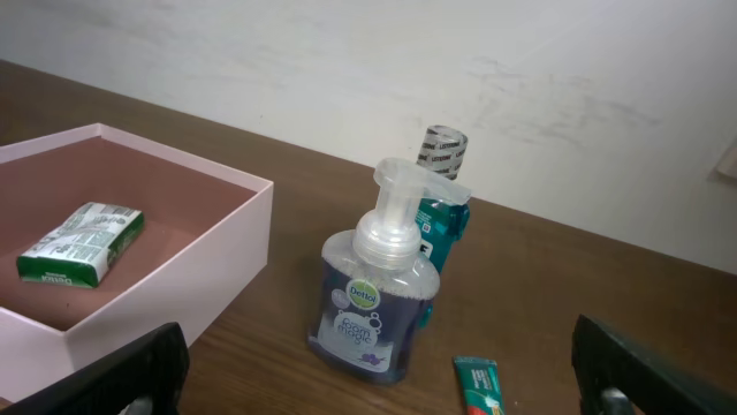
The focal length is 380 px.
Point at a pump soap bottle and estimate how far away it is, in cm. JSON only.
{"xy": [382, 280], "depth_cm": 23.6}
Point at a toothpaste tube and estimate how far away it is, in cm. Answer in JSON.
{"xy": [475, 369], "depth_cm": 29.8}
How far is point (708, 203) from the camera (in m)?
0.552
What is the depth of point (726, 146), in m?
0.517
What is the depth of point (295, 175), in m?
0.556
